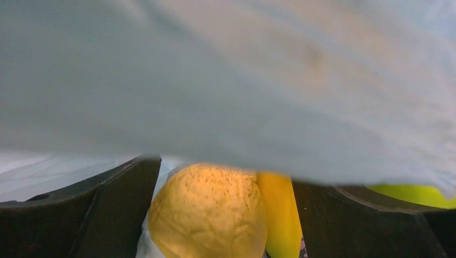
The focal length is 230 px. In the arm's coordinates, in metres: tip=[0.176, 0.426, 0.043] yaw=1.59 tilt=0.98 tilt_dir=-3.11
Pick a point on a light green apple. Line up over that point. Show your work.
Light green apple: at (411, 193)
Spot straight below the gripper: (226, 156)
Error right in the image ≈ 0.141 m
Error up in the image ≈ -0.029 m
Image right, in the arm's axes = (cos(yaw), sin(yaw)) = (cos(1.59), sin(1.59)) = (-0.019, 1.000)
Image up, in the arm's axes = (-sin(yaw), cos(yaw)) = (-1.000, -0.019)
Move = error right × image right + error up × image up = 0.141 × (-0.019, 1.000) + (-0.029) × (-1.000, -0.019) = (0.026, 0.142) m
New position = tip + move = (0.176, 0.426) + (0.026, 0.142) = (0.202, 0.568) m
Distance to move = √(0.026² + 0.142²) = 0.144 m
Lined up before moving (within 0.02 m)? 0.144 ≥ 0.02, so no
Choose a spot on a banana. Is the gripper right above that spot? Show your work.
Banana: at (279, 215)
Spot straight below the gripper: (226, 156)
Error right in the image ≈ 0.033 m
Error up in the image ≈ -0.034 m
Image right, in the arm's axes = (cos(yaw), sin(yaw)) = (cos(1.59), sin(1.59)) = (-0.019, 1.000)
Image up, in the arm's axes = (-sin(yaw), cos(yaw)) = (-1.000, -0.019)
Move = error right × image right + error up × image up = 0.033 × (-0.019, 1.000) + (-0.034) × (-1.000, -0.019) = (0.033, 0.034) m
New position = tip + move = (0.176, 0.426) + (0.033, 0.034) = (0.209, 0.460) m
Distance to move = √(0.033² + 0.034²) = 0.047 m
Lined up (within 0.02 m)? 0.047 ≥ 0.02, so no
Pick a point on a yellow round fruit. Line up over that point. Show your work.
Yellow round fruit: at (207, 212)
Spot straight below the gripper: (226, 156)
Error right in the image ≈ -0.004 m
Error up in the image ≈ -0.026 m
Image right, in the arm's axes = (cos(yaw), sin(yaw)) = (cos(1.59), sin(1.59)) = (-0.019, 1.000)
Image up, in the arm's axes = (-sin(yaw), cos(yaw)) = (-1.000, -0.019)
Move = error right × image right + error up × image up = -0.004 × (-0.019, 1.000) + (-0.026) × (-1.000, -0.019) = (0.026, -0.004) m
New position = tip + move = (0.176, 0.426) + (0.026, -0.004) = (0.202, 0.422) m
Distance to move = √(0.026² + (-0.004)²) = 0.026 m
Lined up before moving (within 0.02 m)? 0.026 ≥ 0.02, so no
